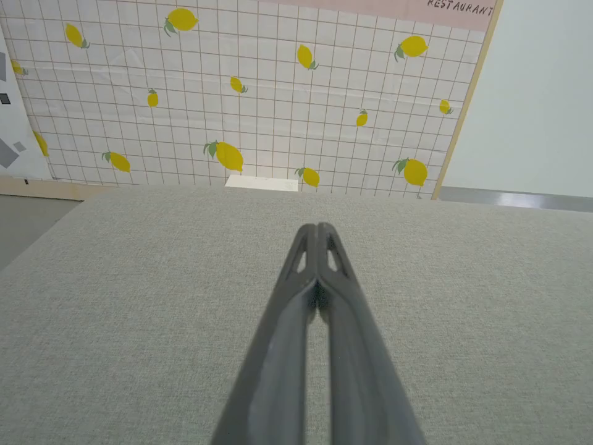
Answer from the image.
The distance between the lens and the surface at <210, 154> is 94.0 centimetres.
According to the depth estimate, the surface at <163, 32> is 74.9 centimetres from the camera.
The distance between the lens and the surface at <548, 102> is 100.5 centimetres.
